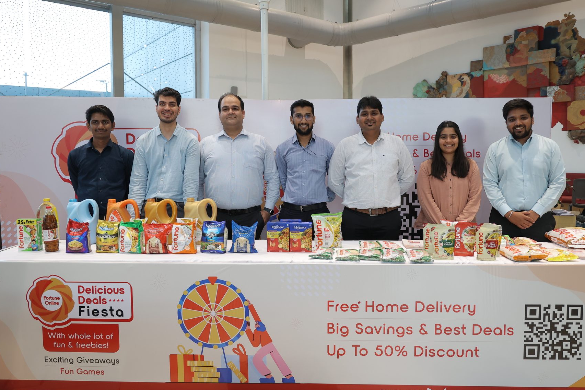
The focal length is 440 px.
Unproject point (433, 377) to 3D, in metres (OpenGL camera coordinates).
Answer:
(0.71, -0.92, -2.21)

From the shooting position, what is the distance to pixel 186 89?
320 inches

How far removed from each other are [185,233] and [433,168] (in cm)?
181

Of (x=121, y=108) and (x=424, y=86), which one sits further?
(x=424, y=86)

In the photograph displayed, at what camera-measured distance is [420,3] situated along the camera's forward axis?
8.26 meters

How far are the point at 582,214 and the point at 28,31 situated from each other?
8.26 metres

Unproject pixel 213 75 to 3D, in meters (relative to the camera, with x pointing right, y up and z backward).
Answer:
(-1.42, 2.16, -7.97)

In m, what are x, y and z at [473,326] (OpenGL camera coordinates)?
(0.90, -0.65, -2.17)

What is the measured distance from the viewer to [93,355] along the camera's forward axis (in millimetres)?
2343

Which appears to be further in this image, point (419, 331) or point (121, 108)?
point (121, 108)

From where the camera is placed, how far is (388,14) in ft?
26.0

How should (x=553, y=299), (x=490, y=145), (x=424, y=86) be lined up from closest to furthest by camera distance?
(x=553, y=299) → (x=490, y=145) → (x=424, y=86)

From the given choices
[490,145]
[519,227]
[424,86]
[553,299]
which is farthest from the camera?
[424,86]

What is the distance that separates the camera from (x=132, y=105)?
3.92 metres

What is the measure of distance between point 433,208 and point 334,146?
1134mm

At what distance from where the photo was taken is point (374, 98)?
310 cm

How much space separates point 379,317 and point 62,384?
5.58 ft

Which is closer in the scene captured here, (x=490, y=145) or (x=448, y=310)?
(x=448, y=310)

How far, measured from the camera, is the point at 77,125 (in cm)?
392

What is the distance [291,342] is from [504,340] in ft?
3.46

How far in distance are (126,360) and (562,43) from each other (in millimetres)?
7367

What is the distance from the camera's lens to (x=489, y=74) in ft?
24.5

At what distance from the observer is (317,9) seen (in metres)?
9.11
